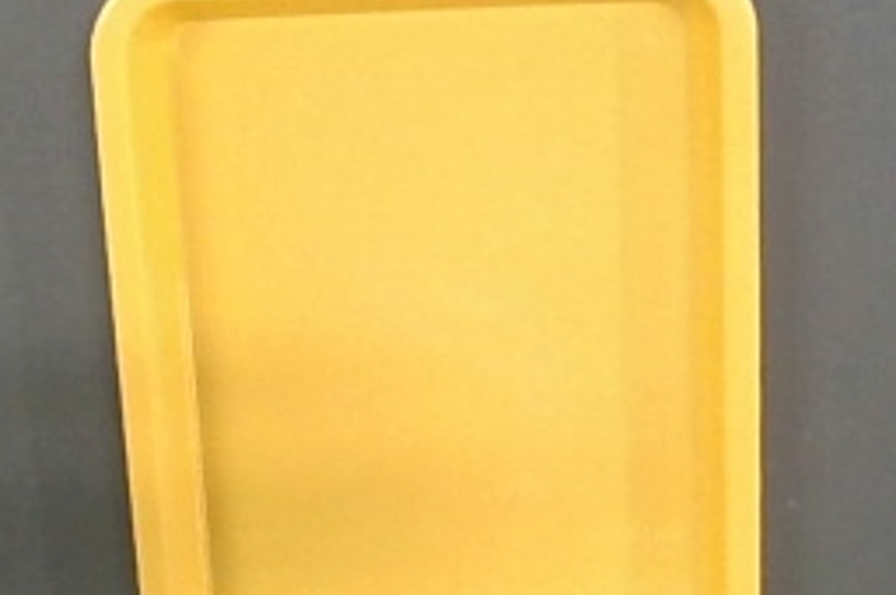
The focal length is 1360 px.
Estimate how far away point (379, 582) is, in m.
0.608
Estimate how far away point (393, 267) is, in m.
0.582
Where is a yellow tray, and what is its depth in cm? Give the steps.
Location: (432, 197)
Opposite edges: (121, 352), (758, 330)
Size in pixels = √((758 − 121)² + (352 − 330)²) = 637 px
Physical size ≈ 26.3 cm
Depth = focal length × physical size / size in pixels = 1360 × 26.3 / 637 = 56.2 cm
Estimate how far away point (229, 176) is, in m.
0.577
